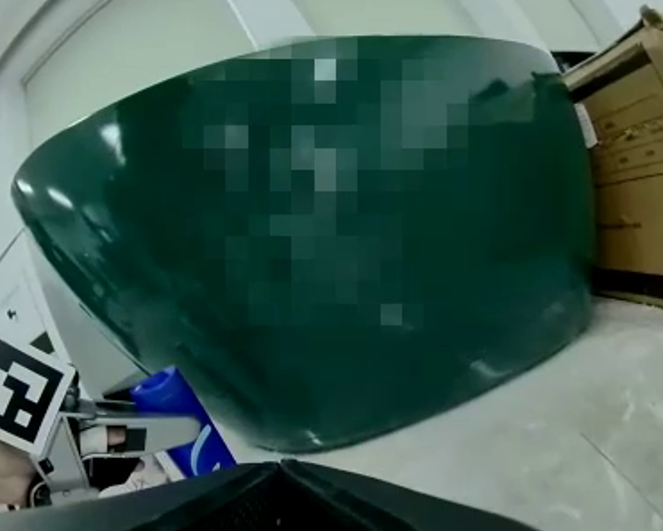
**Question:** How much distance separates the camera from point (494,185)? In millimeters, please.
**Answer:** Approx. 351 mm.

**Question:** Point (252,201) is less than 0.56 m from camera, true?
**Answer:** Yep.

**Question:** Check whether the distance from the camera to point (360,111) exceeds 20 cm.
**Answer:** Yep.

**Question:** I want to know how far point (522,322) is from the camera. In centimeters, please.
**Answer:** Approx. 38.7 cm.

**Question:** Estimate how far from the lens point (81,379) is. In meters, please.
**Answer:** Approx. 0.504 m.

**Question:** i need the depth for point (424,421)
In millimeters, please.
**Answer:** Approx. 380 mm.

